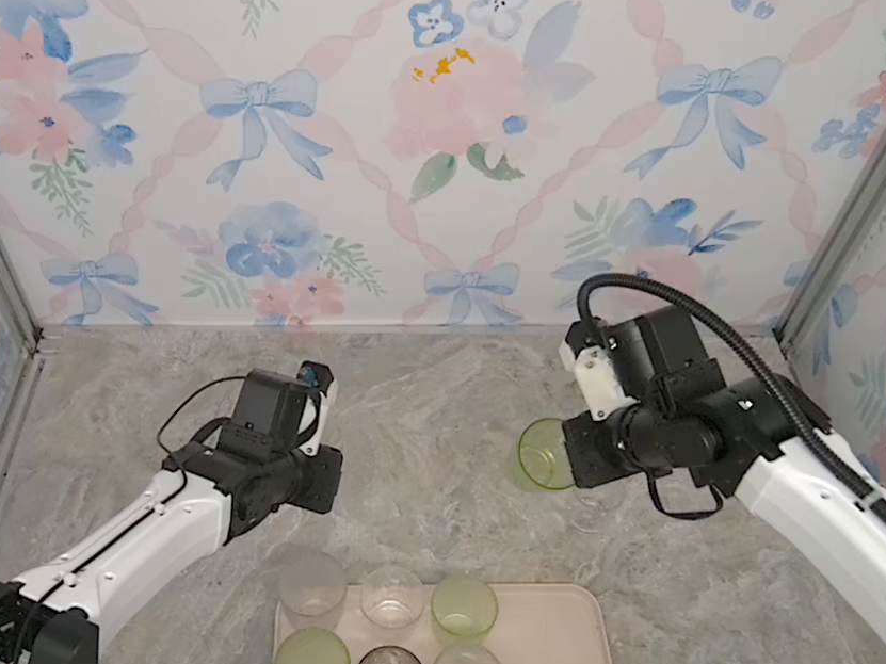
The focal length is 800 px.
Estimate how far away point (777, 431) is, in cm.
54.2
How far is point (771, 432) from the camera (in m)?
0.529
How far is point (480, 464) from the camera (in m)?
1.088
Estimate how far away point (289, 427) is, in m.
0.726
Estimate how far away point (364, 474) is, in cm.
108.1
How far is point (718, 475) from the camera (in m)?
0.557
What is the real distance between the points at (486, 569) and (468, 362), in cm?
35.7
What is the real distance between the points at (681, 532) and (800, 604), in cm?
15.5
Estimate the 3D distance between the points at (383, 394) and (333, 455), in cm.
37.4
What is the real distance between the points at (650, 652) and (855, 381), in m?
0.537
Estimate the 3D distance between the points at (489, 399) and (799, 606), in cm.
47.3
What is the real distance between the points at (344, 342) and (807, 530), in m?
0.815
